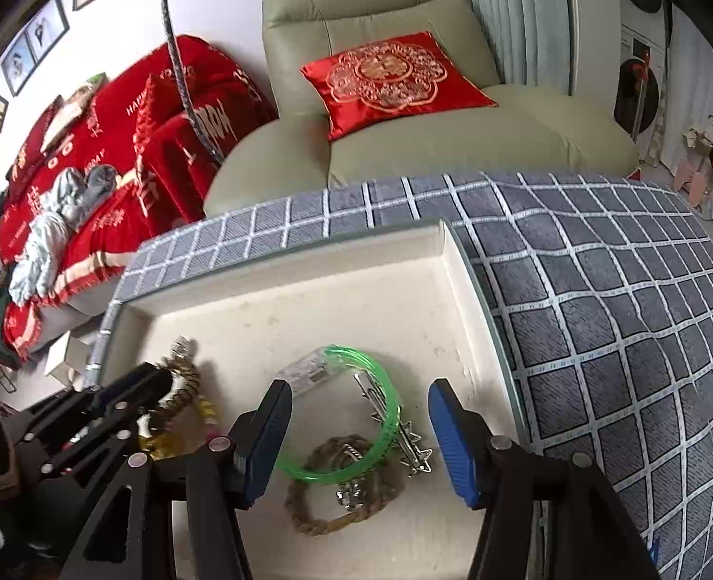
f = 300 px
Please tell me the depth of point (438, 514) as seen from the camera. (Unit: centimeters) -> The estimated depth of point (438, 514) from the camera is 11.0 centimetres.
Can you tell me whether the tray located at (366, 282) or the silver star clip located at (408, 445) is closer to the camera? -> The tray located at (366, 282) and the silver star clip located at (408, 445) differ in depth, and the closer of them is the silver star clip.
Point (360, 156) is how far from the camera in centimeters? -> The distance between the lens and point (360, 156) is 52.4 centimetres.
What depth does the camera see point (334, 371) at in centimeters? -> Point (334, 371) sits 16.6 centimetres from the camera.
Camera-to-grey checked cloth located at (606, 297) range in centimeters? -> The scene depth at the grey checked cloth located at (606, 297) is 15.5 centimetres.
For the log: distance between the tray located at (366, 282) and the grey checked cloth located at (606, 297) in centimeters? -> distance from the tray located at (366, 282) to the grey checked cloth located at (606, 297) is roughly 17.9 centimetres
Let me know the depth of point (273, 114). (Unit: centimeters) -> Point (273, 114) has a depth from the camera of 120.1 centimetres.
